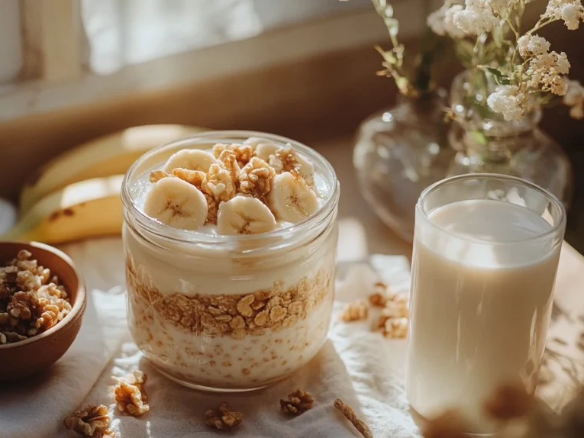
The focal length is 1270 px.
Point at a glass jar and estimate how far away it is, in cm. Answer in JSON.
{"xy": [230, 283], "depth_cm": 57.7}
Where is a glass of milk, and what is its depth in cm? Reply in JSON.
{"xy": [479, 291], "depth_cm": 55.5}
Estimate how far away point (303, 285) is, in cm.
59.5
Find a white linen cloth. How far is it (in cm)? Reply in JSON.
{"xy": [172, 403], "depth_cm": 61.0}
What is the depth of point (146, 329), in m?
0.610
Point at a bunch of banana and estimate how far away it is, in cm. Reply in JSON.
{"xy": [86, 186], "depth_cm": 71.6}
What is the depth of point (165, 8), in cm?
74.1
